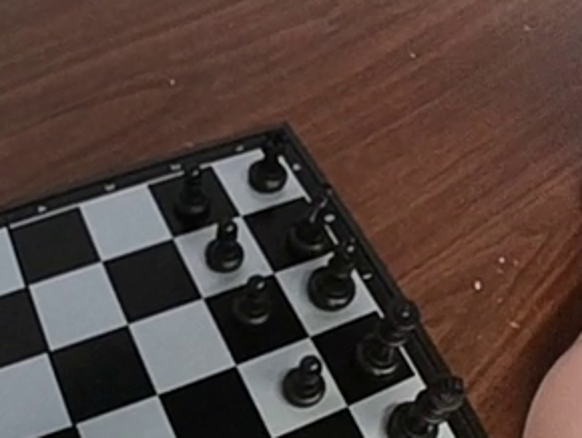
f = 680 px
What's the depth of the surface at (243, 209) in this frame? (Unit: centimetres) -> The surface at (243, 209) is at a depth of 29.3 cm.
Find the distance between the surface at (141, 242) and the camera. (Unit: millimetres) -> Seen from the camera, the surface at (141, 242) lies at a depth of 276 mm.
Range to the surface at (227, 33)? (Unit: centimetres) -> Measured from the camera, the surface at (227, 33) is 39.4 cm away.
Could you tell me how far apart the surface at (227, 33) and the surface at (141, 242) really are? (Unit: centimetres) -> The direct distance between the surface at (227, 33) and the surface at (141, 242) works out to 17.1 cm.
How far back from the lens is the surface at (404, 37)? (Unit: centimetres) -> From the viewpoint of this photo, the surface at (404, 37) is 41.7 cm away.
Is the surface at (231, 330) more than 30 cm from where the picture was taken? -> No
